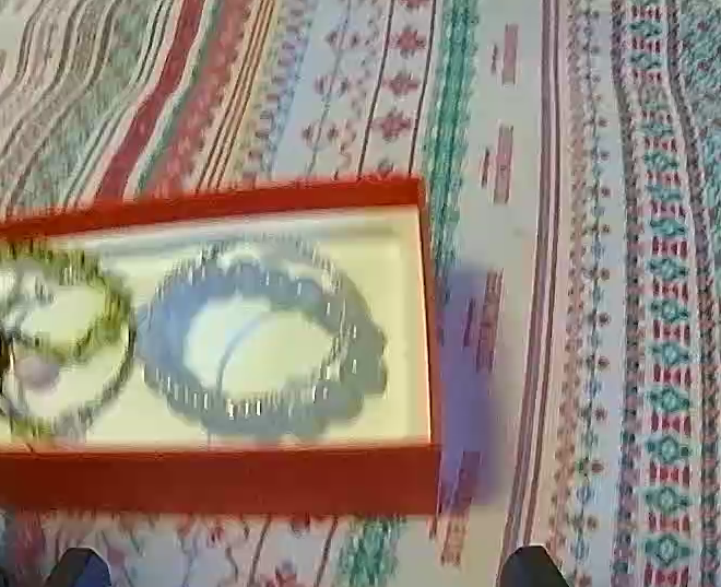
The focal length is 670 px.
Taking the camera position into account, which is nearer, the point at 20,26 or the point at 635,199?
the point at 635,199

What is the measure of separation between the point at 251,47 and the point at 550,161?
16.7 centimetres

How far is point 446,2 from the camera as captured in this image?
335 mm

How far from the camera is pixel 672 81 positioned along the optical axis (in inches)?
12.03

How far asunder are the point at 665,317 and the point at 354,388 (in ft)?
0.420

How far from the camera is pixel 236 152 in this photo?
1.017 ft

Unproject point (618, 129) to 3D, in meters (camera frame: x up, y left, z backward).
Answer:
(0.078, -0.119, -0.290)

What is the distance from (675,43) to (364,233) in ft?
0.707

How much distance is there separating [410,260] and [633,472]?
0.342 feet

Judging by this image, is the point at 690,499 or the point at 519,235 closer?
the point at 690,499

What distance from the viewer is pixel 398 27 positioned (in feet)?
1.104

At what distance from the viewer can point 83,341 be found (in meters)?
0.218

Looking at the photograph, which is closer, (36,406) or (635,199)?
(36,406)

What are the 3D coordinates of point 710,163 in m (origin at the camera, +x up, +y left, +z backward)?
(0.064, -0.160, -0.275)

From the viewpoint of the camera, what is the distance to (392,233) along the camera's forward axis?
0.757ft

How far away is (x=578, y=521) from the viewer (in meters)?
0.200

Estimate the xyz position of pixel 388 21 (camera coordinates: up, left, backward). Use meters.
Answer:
(0.145, -0.016, -0.338)

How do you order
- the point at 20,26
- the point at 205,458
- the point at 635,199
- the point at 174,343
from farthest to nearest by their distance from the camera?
the point at 20,26 → the point at 635,199 → the point at 174,343 → the point at 205,458

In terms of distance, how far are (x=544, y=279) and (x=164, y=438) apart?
154 millimetres

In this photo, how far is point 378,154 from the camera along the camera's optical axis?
11.82 inches

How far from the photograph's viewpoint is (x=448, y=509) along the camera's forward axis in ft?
0.695

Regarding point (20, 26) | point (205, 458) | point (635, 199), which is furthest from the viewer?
point (20, 26)

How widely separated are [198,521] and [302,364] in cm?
6.7
